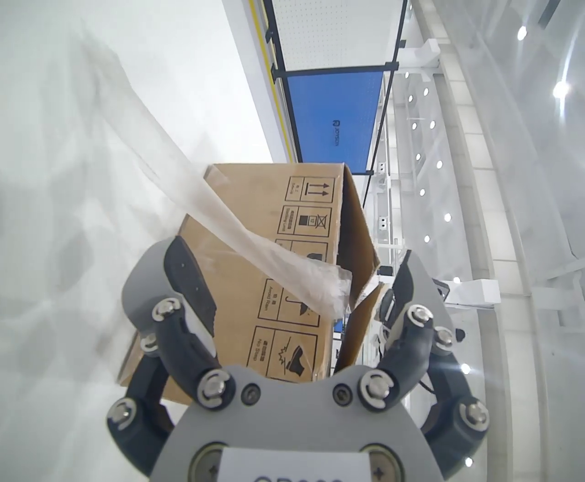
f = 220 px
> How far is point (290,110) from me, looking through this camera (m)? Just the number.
2.43
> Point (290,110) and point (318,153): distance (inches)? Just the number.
27
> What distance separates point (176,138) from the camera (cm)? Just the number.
21
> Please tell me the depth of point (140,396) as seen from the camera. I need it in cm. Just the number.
7
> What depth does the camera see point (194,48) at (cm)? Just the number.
22
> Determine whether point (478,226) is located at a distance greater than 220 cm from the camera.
yes
